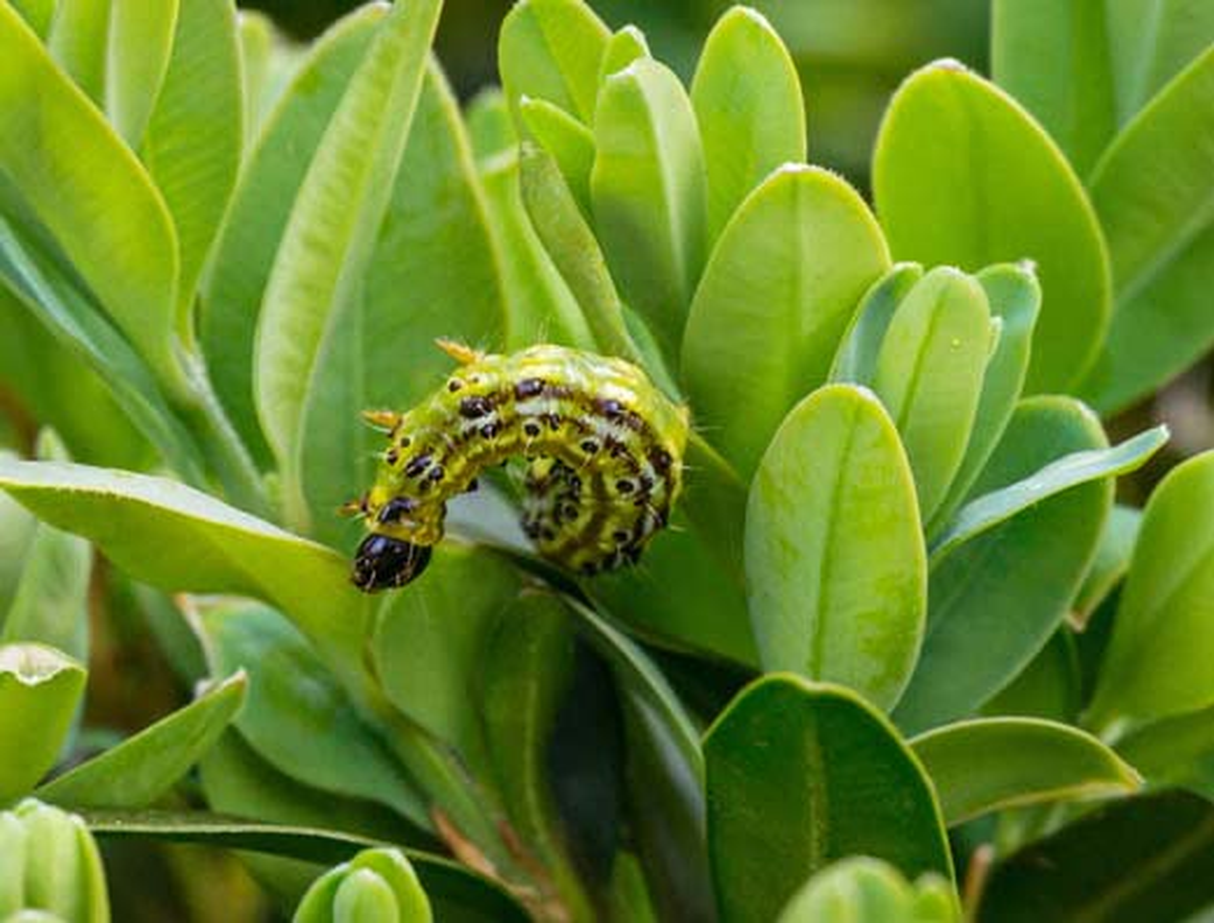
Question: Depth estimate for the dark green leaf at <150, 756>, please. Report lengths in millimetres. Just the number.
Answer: 162

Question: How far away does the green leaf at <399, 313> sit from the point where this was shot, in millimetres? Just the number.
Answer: 179

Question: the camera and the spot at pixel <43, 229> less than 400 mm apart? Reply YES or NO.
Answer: YES.

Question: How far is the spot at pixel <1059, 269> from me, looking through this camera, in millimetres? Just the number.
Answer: 179

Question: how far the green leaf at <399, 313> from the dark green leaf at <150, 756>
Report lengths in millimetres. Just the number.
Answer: 31

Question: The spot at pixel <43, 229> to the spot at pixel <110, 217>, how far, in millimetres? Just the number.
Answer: 6

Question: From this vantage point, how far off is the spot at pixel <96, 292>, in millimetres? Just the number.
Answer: 170

